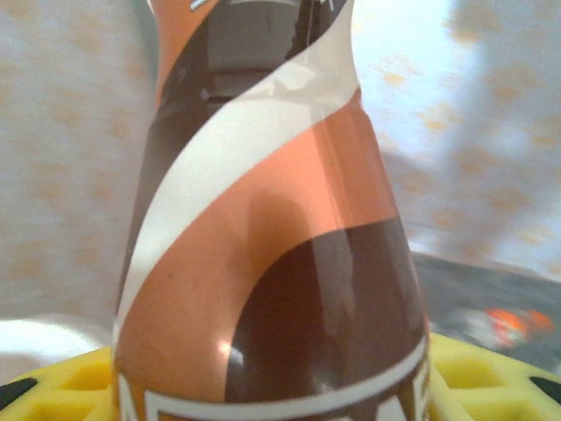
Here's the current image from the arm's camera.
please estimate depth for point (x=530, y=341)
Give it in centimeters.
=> 55 centimeters from the camera.
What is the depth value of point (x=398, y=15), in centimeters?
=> Depth: 43 centimeters.
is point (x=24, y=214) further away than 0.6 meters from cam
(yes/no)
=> No.
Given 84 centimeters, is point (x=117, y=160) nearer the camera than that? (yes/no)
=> Yes.
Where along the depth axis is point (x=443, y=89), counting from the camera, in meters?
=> Approximately 0.47 meters.
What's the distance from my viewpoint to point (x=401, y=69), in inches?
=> Point (x=401, y=69) sits about 19 inches away.
